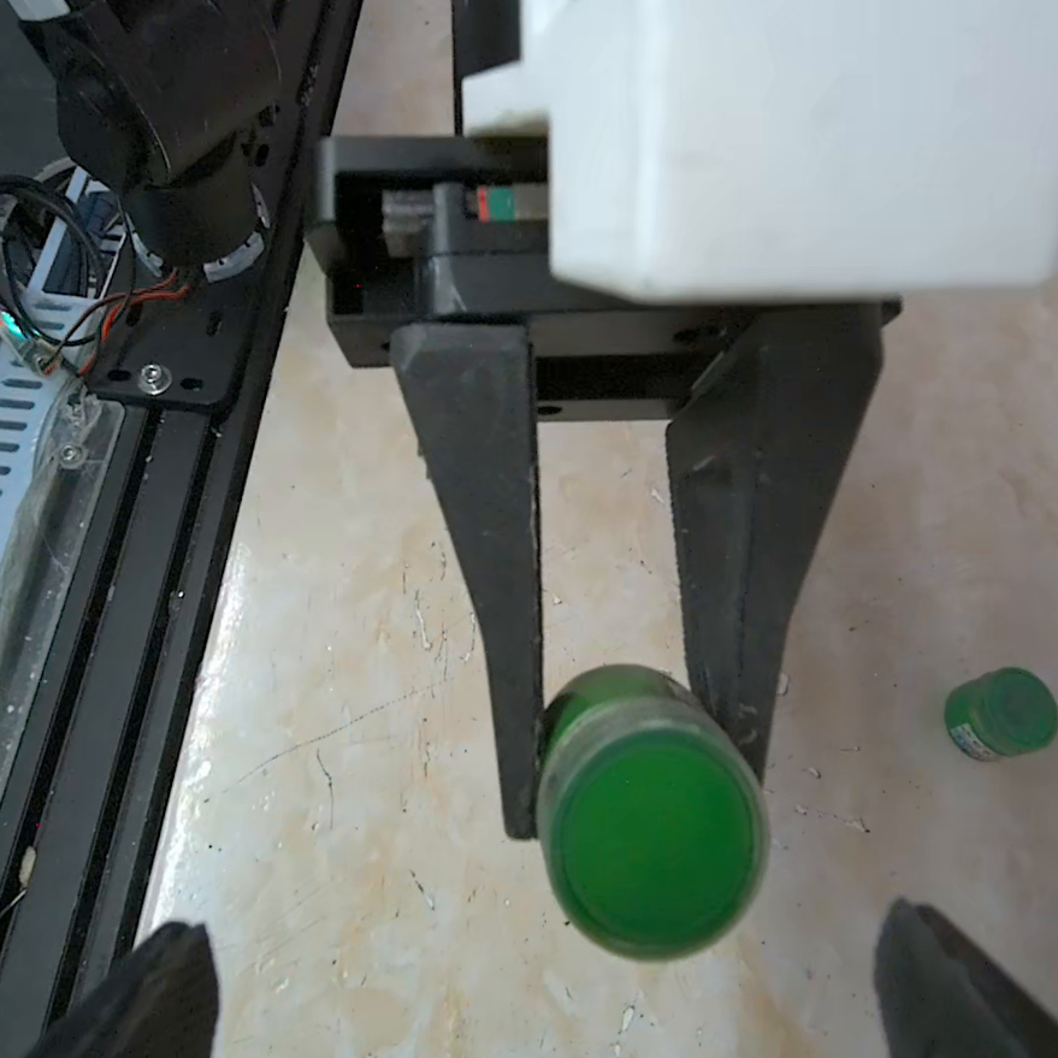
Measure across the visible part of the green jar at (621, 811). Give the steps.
True span ≈ 3.2 cm
Edge pixels: (538, 811), (764, 811)
Span in pixels = 764 - 538 = 226 px
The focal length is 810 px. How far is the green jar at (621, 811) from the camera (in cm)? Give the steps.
Distance = focal length * true span / span in pixels = 810 * 3.2 / 226 = 11.5 cm
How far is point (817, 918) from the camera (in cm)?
33.8
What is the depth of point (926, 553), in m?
0.414
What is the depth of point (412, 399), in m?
0.116
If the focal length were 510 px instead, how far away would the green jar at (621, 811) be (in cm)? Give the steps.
Distance = focal length * true span / span in pixels = 510 * 3.2 / 226 = 7.2 cm
